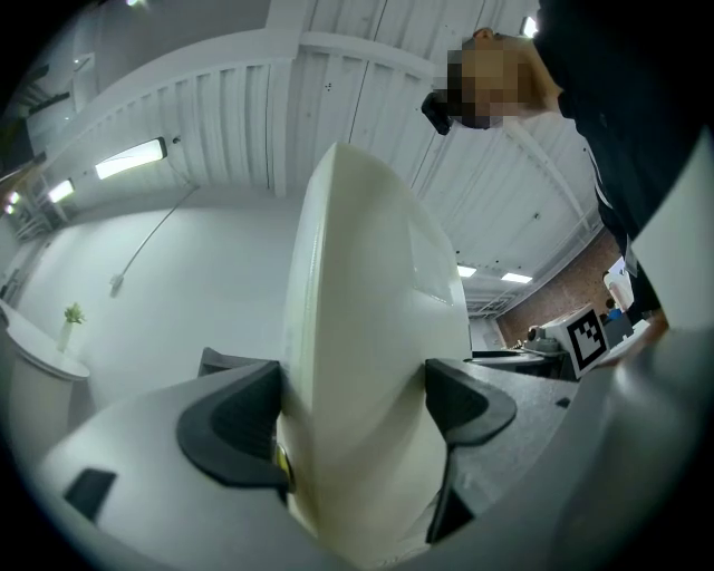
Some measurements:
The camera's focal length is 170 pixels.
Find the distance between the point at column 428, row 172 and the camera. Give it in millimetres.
Roughly 1581 millimetres.
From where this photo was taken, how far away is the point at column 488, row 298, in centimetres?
Roughly 369.2 centimetres.
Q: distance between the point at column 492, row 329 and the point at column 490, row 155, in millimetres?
About 4875 millimetres apart.
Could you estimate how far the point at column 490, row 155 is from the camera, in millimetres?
Estimated at 1352 millimetres.
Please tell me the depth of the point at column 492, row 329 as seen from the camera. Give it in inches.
The depth is 168.2 inches.
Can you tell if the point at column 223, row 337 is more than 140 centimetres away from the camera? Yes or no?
No.
